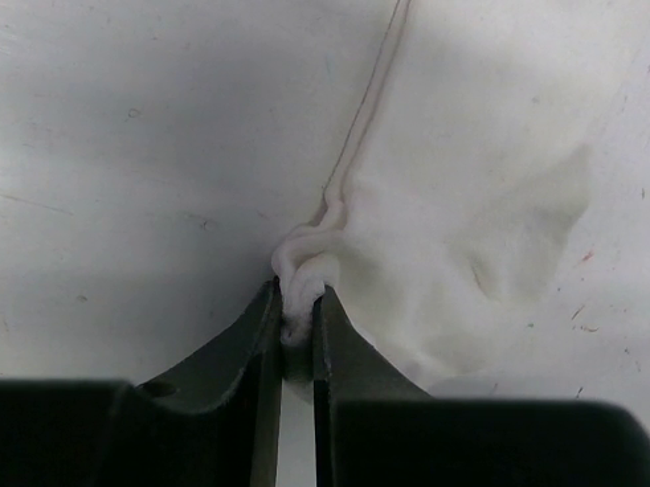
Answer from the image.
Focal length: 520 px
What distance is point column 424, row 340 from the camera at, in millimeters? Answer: ~189 mm
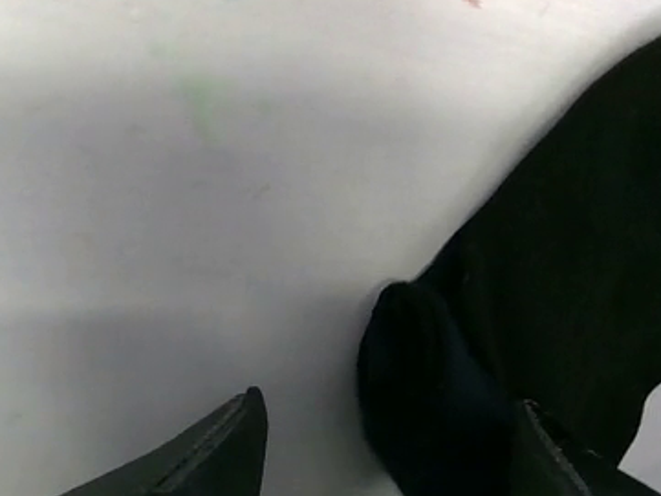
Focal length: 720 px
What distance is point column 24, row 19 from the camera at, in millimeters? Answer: ~128 mm
